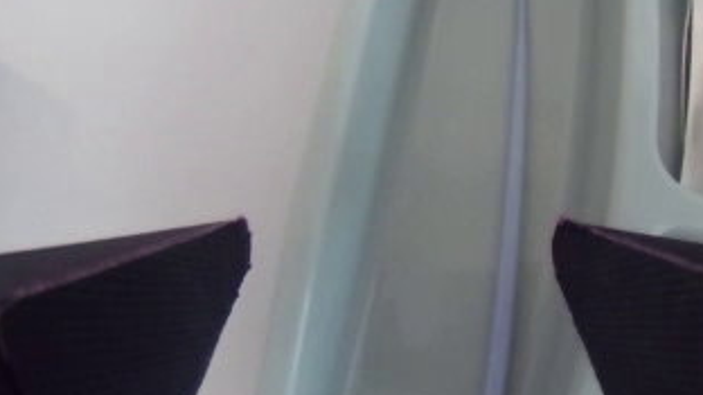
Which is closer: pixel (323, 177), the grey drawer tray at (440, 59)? pixel (323, 177)
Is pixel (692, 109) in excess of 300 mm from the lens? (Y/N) N
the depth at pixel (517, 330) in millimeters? 158
